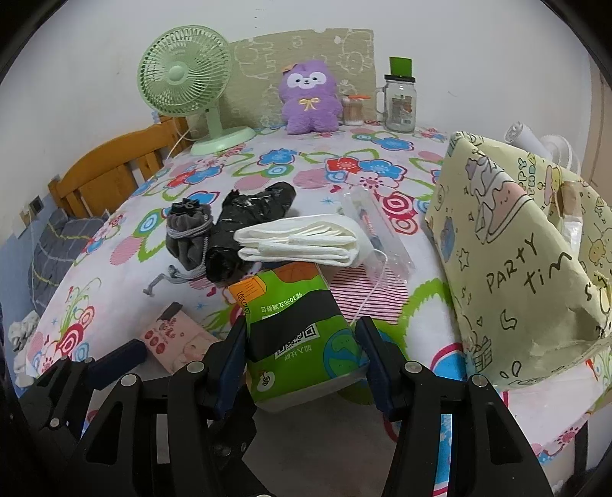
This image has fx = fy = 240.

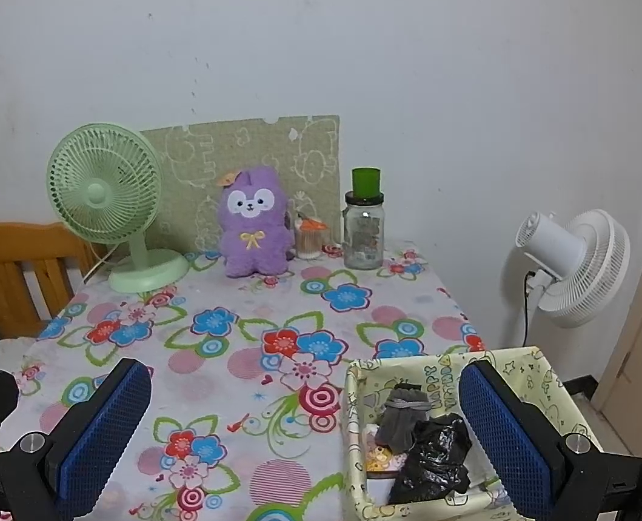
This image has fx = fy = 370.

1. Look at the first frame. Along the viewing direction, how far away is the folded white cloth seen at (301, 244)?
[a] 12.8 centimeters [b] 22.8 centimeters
a
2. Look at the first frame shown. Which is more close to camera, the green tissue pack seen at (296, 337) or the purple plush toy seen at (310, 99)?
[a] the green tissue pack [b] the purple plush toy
a
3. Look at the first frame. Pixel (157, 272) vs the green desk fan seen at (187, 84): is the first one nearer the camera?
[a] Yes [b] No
a
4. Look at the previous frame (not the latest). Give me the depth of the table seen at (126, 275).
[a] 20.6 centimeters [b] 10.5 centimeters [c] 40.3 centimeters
a
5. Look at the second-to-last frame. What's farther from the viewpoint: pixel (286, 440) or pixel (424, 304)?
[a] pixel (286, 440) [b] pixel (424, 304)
b
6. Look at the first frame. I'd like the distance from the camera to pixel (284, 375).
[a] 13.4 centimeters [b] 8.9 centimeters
b
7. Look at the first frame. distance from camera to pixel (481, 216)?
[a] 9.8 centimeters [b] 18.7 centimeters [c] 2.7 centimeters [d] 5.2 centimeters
a
